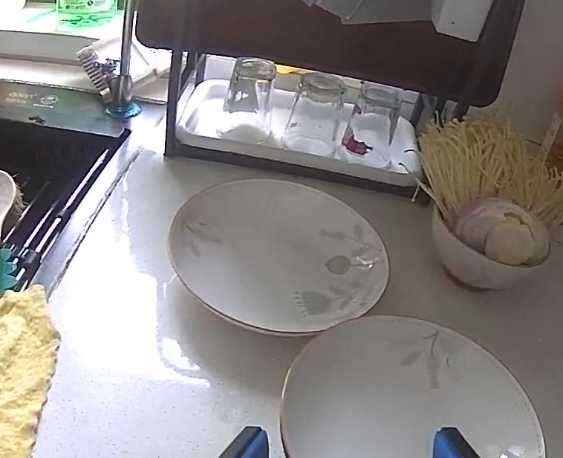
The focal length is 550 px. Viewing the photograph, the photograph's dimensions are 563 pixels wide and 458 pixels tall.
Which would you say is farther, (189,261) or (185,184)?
(185,184)

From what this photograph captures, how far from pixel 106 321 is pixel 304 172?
27.4 centimetres

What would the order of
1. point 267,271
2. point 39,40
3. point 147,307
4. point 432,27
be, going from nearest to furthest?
point 147,307, point 267,271, point 432,27, point 39,40

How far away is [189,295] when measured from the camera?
44.2 cm

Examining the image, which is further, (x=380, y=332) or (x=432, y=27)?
(x=432, y=27)

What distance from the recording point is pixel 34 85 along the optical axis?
676 mm

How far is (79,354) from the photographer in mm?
380

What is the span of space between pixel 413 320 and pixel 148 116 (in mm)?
409

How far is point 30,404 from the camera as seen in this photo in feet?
1.108

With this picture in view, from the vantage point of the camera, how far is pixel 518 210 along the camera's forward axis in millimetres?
442

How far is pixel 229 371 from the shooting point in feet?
1.283

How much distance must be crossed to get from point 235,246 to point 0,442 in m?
0.256

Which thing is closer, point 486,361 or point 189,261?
point 486,361

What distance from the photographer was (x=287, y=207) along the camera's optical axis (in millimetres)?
515

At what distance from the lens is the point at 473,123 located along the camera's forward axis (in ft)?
1.645

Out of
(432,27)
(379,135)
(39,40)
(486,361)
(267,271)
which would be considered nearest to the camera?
(486,361)

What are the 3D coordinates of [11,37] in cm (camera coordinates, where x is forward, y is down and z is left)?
(71.1, -28.9, 39.7)

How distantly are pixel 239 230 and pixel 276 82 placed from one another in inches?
7.88

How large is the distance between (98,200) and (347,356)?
11.13 inches

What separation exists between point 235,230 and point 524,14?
0.429 metres

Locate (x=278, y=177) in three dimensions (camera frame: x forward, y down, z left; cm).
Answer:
(58.7, -5.5, 0.4)

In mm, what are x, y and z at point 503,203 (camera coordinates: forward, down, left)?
(446, -25, -186)

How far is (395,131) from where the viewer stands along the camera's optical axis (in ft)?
2.048
